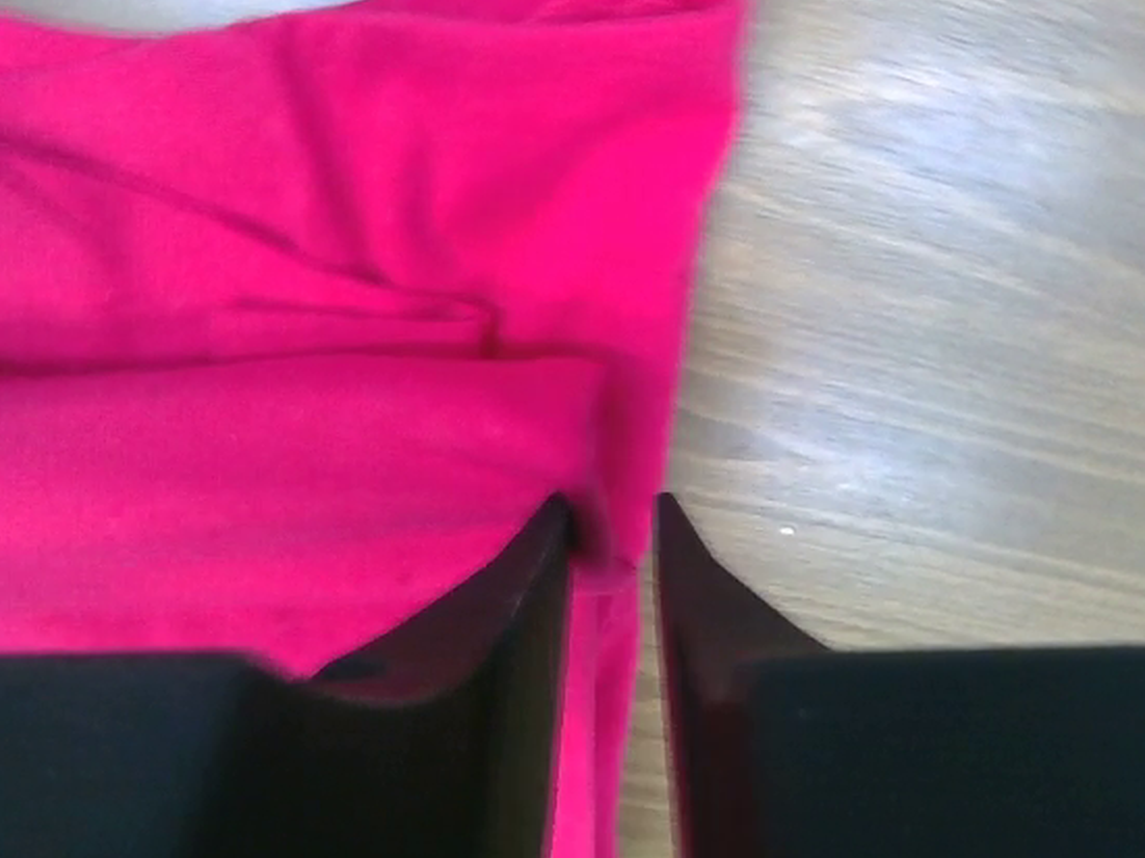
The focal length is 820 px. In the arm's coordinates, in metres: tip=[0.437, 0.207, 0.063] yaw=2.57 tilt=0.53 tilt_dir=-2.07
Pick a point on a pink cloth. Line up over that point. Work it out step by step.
Pink cloth: at (329, 277)
Spot straight below the gripper: (622, 442)
Error right in the image ≈ -0.061 m
Error up in the image ≈ 0.037 m
Image right, in the arm's axes = (cos(yaw), sin(yaw)) = (cos(2.57), sin(2.57)) = (-0.841, 0.541)
Image up, in the arm's axes = (-sin(yaw), cos(yaw)) = (-0.541, -0.841)
Move = error right · image right + error up · image up = -0.061 · (-0.841, 0.541) + 0.037 · (-0.541, -0.841) = (0.031, -0.064) m
New position = tip + move = (0.437, 0.207) + (0.031, -0.064) = (0.468, 0.143) m
Distance to move = √(0.031² + (-0.064)²) = 0.071 m
Lined up already (within 0.02 m)? 0.071 ≥ 0.02, so no
